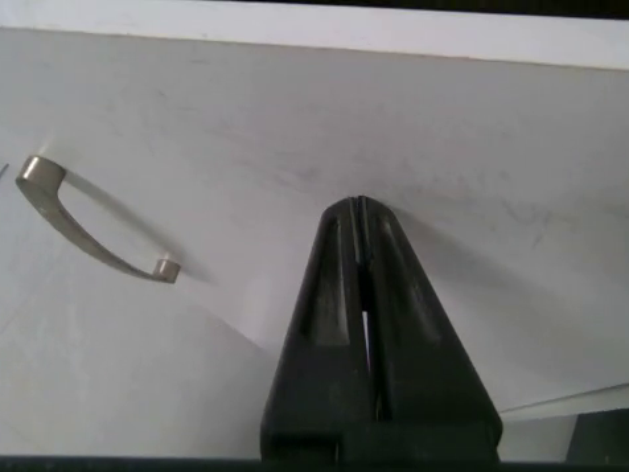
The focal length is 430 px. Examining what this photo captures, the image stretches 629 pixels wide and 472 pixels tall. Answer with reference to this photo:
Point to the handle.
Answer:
[83, 238]

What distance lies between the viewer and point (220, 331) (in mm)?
886

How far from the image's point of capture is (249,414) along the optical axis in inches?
31.26

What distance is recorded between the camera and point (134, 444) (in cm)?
83.3

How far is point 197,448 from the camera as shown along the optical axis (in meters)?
0.80

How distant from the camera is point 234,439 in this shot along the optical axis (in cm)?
78.3

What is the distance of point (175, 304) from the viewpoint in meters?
0.92

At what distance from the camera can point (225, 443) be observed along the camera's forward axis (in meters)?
0.78

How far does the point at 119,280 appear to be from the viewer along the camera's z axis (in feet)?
3.10
